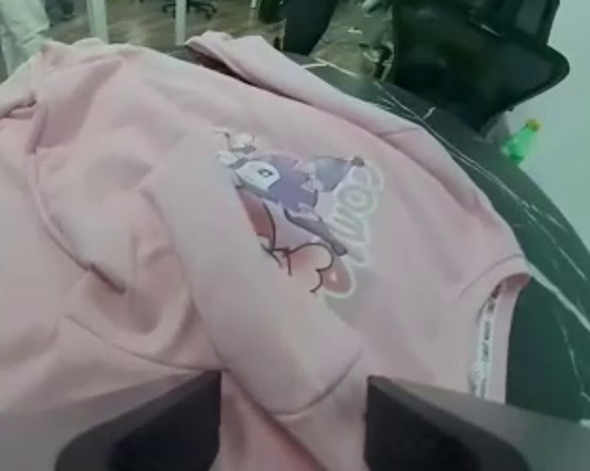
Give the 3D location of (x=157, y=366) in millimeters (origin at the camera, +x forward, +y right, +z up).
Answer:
(104, -57, -54)

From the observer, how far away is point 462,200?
0.734 ft

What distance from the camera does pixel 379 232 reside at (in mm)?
195

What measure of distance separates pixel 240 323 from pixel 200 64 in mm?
356

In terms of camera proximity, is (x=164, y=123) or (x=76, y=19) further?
(x=76, y=19)

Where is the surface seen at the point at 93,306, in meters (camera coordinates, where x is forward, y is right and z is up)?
(0.125, -0.103, -0.036)

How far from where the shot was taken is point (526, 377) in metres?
0.153

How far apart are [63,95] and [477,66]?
95.2 cm

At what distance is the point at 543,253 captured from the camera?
238 millimetres

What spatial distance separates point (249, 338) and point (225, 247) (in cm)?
3.8

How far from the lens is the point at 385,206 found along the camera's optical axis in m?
0.209

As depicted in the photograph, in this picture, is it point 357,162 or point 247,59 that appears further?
point 247,59

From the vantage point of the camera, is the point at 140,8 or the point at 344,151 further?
the point at 140,8

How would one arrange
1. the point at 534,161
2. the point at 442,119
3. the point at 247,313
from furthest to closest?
the point at 534,161
the point at 442,119
the point at 247,313

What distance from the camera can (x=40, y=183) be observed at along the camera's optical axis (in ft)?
0.533

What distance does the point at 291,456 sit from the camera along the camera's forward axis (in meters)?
0.102

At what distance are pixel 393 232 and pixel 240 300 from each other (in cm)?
13.1

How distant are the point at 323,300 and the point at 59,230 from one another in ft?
0.538

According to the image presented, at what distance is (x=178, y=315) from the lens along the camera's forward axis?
11.1cm

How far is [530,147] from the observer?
1.774 feet

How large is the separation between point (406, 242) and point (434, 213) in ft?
0.135

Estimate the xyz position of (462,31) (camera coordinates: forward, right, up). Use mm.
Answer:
(597, 445, 545)

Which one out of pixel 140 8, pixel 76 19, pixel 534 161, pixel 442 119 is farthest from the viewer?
pixel 140 8
